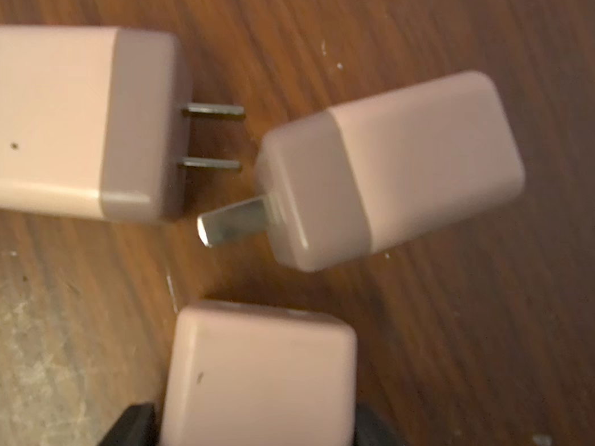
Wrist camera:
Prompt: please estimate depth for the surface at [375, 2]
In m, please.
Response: The depth is 0.12 m.

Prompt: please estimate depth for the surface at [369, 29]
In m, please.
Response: The depth is 0.12 m.

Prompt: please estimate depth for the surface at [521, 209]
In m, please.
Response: The depth is 0.12 m.

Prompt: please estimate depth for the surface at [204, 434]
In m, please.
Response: The depth is 0.08 m.

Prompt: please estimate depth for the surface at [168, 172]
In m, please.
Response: The depth is 0.08 m.

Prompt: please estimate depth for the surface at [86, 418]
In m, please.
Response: The depth is 0.10 m.

